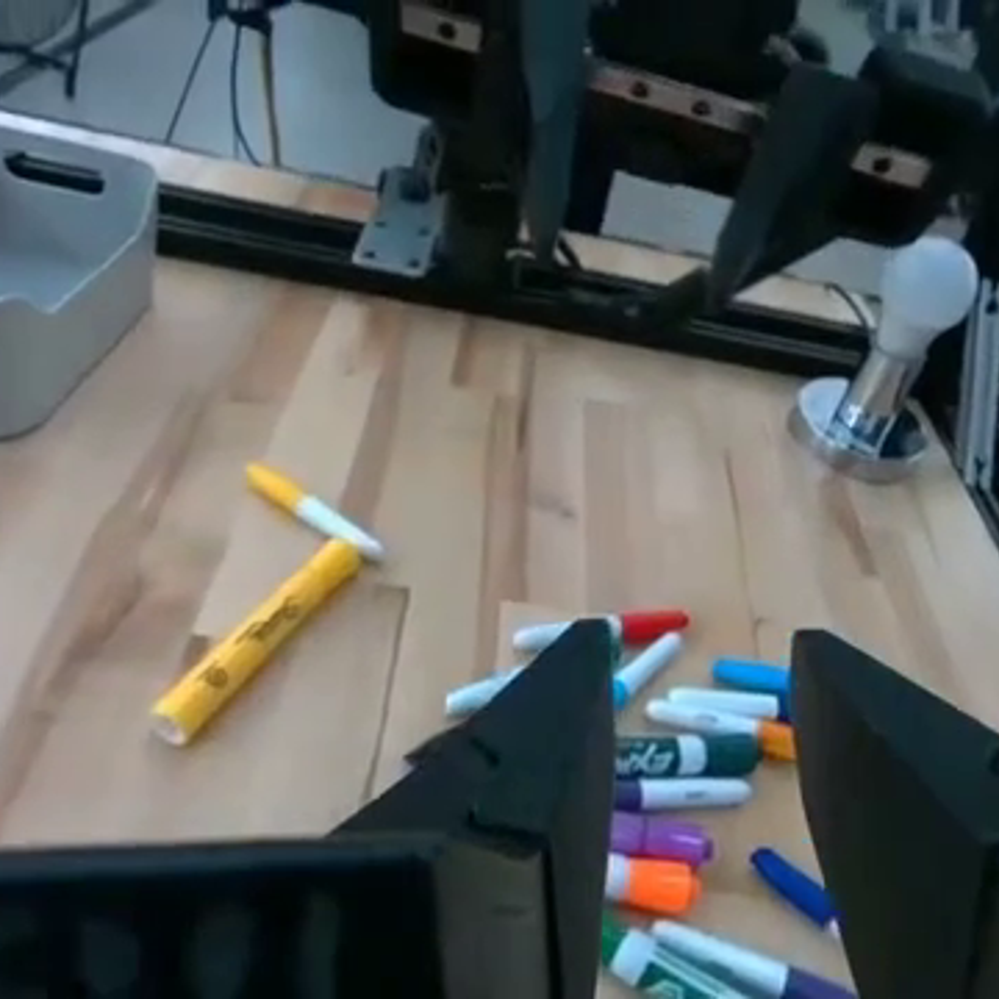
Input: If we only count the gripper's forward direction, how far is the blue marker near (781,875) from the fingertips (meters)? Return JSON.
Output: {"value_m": 0.187}
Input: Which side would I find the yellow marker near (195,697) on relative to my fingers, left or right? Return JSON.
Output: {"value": "left"}
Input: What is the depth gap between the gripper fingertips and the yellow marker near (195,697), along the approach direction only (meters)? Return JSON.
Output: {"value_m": 0.200}
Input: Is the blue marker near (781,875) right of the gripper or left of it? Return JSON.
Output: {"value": "right"}
